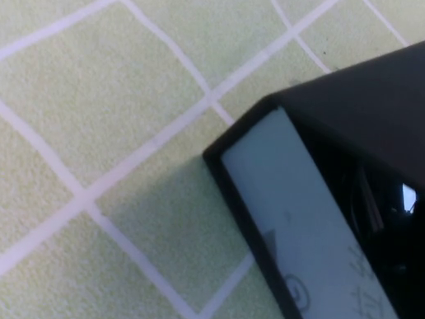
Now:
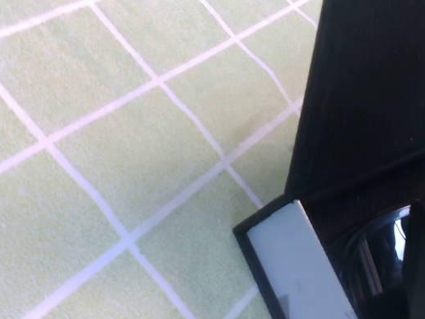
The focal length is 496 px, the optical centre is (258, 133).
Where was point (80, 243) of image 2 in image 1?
[16, 204]
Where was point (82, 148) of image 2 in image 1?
[17, 80]
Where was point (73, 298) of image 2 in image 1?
[9, 278]
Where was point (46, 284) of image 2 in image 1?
out of view
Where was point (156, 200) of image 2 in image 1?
[122, 146]
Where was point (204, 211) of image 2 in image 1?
[186, 159]
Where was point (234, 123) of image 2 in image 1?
[220, 49]
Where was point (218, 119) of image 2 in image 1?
[200, 45]
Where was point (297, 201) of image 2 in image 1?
moved
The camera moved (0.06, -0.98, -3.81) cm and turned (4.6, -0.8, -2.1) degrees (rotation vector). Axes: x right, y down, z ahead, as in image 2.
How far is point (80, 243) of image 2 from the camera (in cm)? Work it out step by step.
Same point in image 1: (16, 204)
Lens distortion: small
Without the rotation = (16, 204) rotated by (-4.6, 0.8, 2.1) degrees = (18, 236)
Disparity in x = 18 - 80 = -62 px
Pixels from centre = 18 - 258 = -240 px
Depth = (focal length × move right - pixels from centre × move ahead) / disparity = (496 × 0.06 - (-240) × (-3.81)) / (-62) = (29.76 - 914.4) / (-62) = -884.64 / (-62) = 14.3 cm
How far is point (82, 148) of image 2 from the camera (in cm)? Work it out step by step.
Same point in image 1: (17, 80)
Lens distortion: small
Without the rotation = (17, 80) rotated by (-4.6, 0.8, 2.1) degrees = (28, 112)
Disparity in x = 28 - 82 = -54 px
Pixels from centre = 28 - 258 = -230 px
Depth = (focal length × move right - pixels from centre × move ahead) / disparity = (496 × 0.06 - (-230) × (-3.81)) / (-54) = (29.76 - 876.3) / (-54) = -846.54 / (-54) = 15.7 cm
